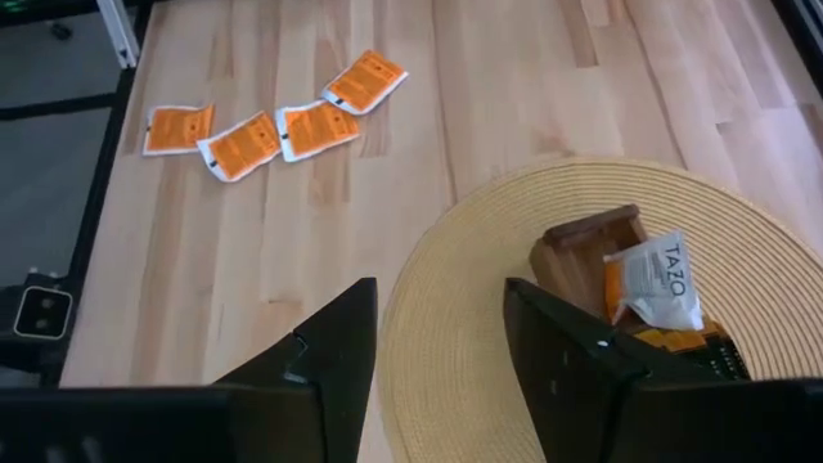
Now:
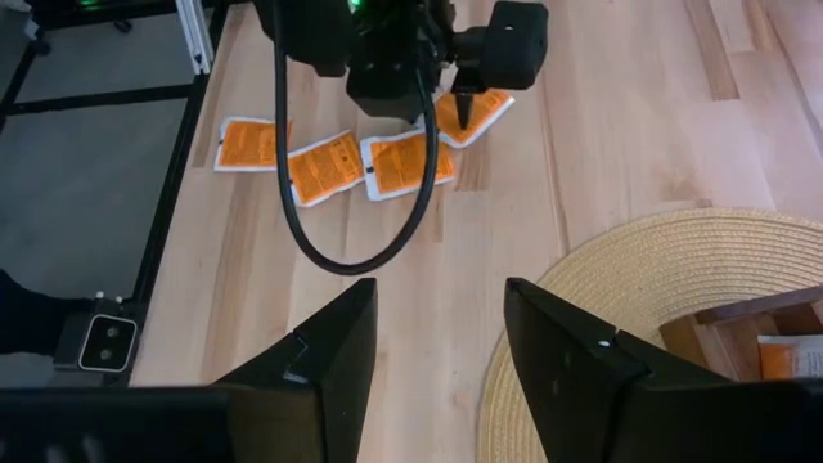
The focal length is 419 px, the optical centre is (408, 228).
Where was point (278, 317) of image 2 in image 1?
[205, 282]
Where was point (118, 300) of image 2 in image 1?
[53, 275]
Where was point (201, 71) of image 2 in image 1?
[127, 65]
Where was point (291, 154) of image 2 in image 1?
[214, 138]
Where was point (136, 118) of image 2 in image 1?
[82, 127]
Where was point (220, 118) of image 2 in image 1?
[147, 108]
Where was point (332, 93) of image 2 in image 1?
[251, 79]
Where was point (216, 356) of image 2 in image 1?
[150, 319]
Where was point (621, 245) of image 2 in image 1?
[500, 192]
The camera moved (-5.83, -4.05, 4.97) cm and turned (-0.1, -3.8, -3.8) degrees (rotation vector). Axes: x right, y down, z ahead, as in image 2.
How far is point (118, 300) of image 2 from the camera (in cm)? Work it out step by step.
In image 1: (53, 275)
Lens distortion: small
Corrected for the turn = (53, 275) rotated by (0.1, 3.8, 3.8) degrees = (96, 250)
Disparity in y = 250 - 300 = -50 px
Pixels from centre = 250 - 228 = 22 px
Depth = (focal length * move down - pixels from centre * move ahead) / disparity = (419 * (-4.05) - 22 * 4.97) / (-50) = (-1696.95 - 109.34) / (-50) = -1806.29 / (-50) = 36.1 cm
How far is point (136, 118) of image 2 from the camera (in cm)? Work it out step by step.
In image 1: (82, 127)
Lens distortion: small
Corrected for the turn = (82, 127) rotated by (0.1, 3.8, 3.8) degrees = (131, 111)
Disparity in y = 111 - 118 = -7 px, too small to triangulate
Depth by eye: about 166.7 cm
